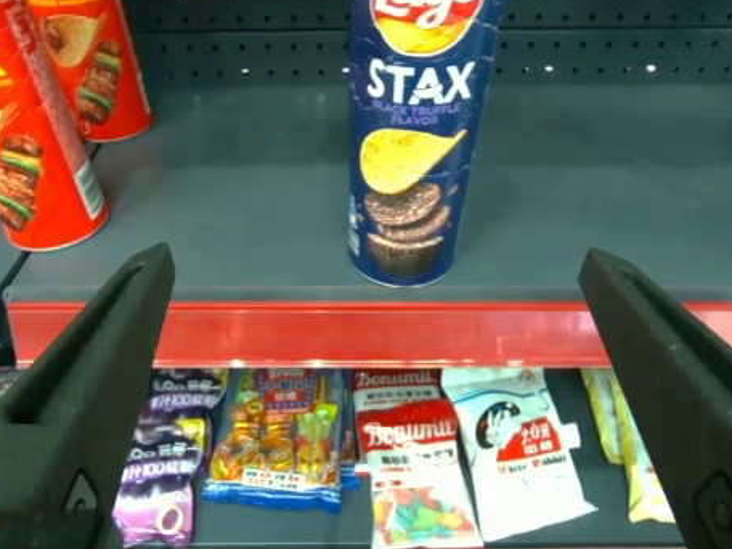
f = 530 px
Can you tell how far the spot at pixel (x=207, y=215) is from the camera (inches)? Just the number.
14.0
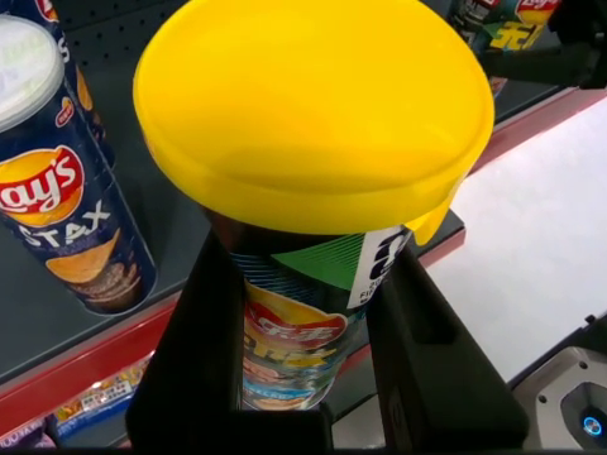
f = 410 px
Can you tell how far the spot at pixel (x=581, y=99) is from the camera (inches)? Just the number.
21.1
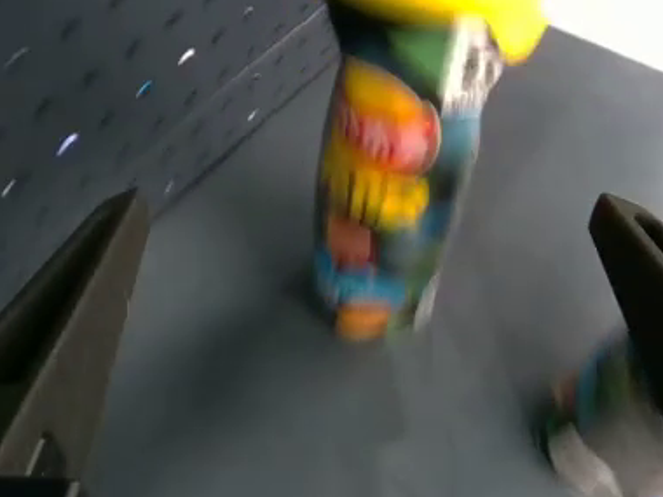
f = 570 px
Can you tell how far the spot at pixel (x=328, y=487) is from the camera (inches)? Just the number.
10.5
